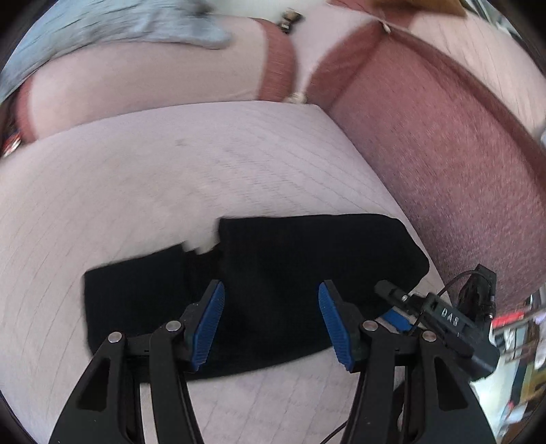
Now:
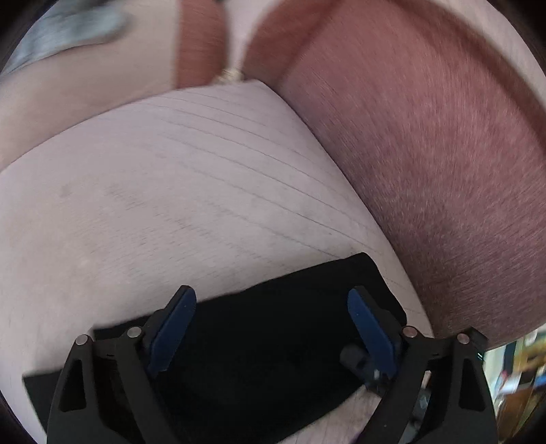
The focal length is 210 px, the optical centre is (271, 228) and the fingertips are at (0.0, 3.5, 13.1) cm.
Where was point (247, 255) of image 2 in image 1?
[325, 204]
